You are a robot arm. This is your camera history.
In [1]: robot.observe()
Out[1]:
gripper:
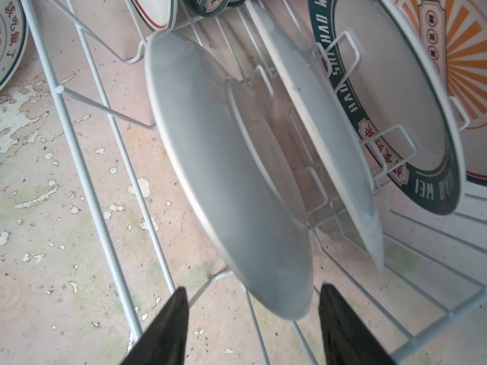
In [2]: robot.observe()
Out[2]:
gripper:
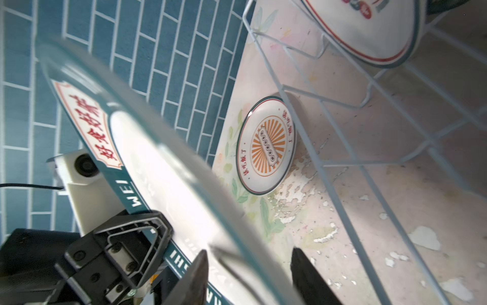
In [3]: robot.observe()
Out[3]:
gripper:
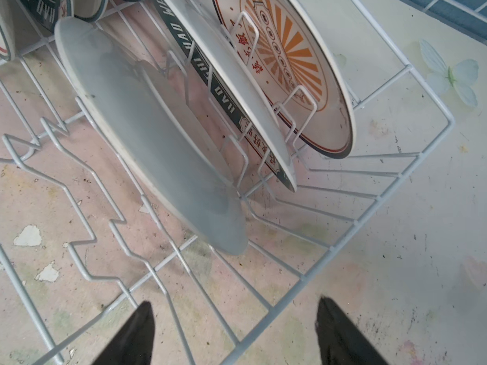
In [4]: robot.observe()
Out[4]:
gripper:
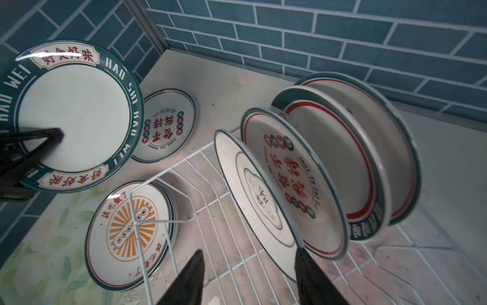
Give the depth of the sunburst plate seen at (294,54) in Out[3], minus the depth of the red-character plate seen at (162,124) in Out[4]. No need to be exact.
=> -25 cm
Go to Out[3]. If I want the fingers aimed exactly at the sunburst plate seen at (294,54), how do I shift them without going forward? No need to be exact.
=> 4 cm right, 7 cm up
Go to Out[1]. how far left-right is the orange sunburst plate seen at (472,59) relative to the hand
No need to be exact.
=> 15 cm right
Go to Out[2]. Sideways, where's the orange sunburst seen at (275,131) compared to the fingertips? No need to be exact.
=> 6 cm right
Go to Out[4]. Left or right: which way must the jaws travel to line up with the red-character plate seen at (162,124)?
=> left
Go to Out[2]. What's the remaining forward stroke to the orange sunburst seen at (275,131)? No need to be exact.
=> 25 cm
